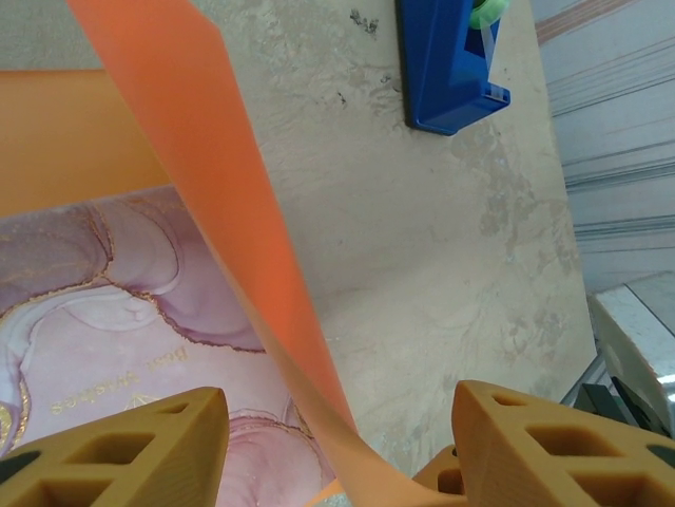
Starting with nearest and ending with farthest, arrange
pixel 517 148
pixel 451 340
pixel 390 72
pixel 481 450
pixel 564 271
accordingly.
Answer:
pixel 481 450 < pixel 390 72 < pixel 451 340 < pixel 517 148 < pixel 564 271

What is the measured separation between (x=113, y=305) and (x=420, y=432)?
275 millimetres

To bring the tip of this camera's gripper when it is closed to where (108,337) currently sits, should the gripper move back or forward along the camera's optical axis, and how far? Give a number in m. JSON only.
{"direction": "forward", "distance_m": 0.045}

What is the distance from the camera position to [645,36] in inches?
19.29

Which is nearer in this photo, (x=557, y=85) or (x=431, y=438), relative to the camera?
(x=431, y=438)

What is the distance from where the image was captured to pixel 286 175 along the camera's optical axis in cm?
27.0

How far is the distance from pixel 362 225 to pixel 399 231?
1.60 inches

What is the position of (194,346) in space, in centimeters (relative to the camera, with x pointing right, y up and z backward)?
(-5.3, -3.7, -15.8)

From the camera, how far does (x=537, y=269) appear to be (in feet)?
1.572

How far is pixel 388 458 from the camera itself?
1.019ft

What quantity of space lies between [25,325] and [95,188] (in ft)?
0.309

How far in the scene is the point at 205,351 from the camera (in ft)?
0.525

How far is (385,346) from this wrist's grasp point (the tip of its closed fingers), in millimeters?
229

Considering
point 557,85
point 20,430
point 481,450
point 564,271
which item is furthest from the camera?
point 557,85

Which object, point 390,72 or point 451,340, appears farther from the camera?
point 451,340

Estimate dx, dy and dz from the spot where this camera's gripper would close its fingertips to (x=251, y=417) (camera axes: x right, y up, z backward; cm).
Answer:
(-3.5, -3.5, -7.6)

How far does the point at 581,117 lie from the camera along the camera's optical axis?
22.11 inches

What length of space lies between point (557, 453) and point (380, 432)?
0.254m

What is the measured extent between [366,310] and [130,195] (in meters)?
0.198

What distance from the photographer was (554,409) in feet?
0.246

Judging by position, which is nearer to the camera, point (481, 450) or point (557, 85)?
point (481, 450)

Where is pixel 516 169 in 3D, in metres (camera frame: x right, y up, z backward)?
(0.207, 0.092, -0.463)

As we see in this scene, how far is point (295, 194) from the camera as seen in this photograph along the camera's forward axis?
27.3cm

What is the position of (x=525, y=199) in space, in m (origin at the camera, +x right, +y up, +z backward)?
(0.222, 0.059, -0.471)

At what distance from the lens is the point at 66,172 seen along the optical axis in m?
0.192

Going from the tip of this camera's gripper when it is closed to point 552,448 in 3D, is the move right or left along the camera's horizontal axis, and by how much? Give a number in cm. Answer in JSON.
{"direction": "right", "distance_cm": 3.8}

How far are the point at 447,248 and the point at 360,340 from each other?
0.130m
